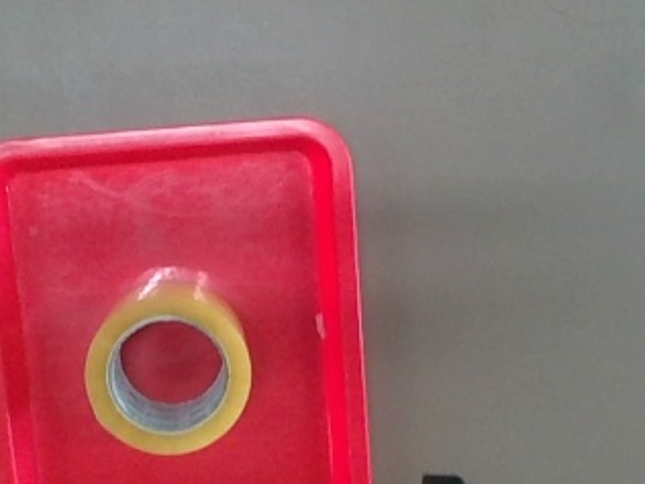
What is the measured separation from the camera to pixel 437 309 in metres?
0.609

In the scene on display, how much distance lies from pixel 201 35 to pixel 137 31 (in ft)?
0.148

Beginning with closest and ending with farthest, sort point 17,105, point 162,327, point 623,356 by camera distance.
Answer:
point 17,105
point 162,327
point 623,356

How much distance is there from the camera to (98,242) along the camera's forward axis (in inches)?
22.24

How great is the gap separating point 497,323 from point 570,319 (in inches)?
2.26

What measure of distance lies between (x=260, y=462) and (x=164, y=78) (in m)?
0.297

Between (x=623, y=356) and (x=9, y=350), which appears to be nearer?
(x=9, y=350)

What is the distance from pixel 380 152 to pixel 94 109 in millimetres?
210

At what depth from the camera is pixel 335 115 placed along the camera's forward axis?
576 mm

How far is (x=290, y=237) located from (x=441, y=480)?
44.5 centimetres

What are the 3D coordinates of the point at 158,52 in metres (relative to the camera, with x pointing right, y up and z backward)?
(-0.118, 0.136, -0.551)

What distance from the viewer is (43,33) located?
0.537 meters

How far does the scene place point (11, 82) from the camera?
539mm

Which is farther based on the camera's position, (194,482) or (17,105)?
(194,482)

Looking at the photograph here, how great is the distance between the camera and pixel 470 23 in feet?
1.902

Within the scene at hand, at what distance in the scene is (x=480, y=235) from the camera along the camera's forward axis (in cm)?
60.5

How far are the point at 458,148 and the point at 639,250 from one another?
6.41 inches

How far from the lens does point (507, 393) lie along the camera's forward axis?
627mm

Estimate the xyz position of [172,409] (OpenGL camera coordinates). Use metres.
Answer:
(-0.111, -0.123, -0.579)

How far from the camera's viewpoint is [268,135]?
21.48 inches

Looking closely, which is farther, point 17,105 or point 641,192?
point 641,192

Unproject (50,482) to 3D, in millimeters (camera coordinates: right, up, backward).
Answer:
(-206, -182, -587)

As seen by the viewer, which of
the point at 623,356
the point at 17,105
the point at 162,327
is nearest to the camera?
the point at 17,105
